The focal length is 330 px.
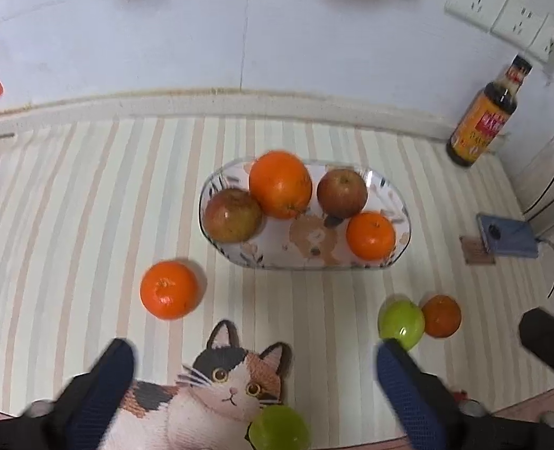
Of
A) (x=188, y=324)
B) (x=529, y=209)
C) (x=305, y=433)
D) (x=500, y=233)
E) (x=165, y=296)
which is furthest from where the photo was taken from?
(x=529, y=209)

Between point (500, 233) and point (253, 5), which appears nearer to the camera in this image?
point (253, 5)

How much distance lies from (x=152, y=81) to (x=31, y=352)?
418 mm

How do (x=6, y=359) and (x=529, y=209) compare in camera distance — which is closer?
(x=6, y=359)

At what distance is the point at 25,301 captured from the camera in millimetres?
312

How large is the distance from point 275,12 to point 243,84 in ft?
0.436

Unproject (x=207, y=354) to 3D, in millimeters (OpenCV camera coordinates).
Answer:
(-74, 140, 325)

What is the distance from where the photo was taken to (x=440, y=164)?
0.526m

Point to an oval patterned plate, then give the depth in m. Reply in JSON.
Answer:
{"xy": [402, 237], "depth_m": 0.407}

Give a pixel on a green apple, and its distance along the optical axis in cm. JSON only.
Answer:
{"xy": [400, 324], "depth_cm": 32.7}

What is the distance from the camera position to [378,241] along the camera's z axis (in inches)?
14.35

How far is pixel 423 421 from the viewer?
0.071 meters

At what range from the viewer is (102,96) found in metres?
0.441

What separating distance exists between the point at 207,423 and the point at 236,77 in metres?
0.461

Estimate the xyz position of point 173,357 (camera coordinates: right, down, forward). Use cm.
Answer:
(-11.2, 14.4, 31.7)

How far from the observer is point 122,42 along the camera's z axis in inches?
14.34

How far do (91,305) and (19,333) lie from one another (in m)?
0.113

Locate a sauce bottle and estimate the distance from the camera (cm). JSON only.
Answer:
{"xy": [487, 118], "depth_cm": 43.2}

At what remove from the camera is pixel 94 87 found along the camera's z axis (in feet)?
1.389

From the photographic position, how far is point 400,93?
482 millimetres
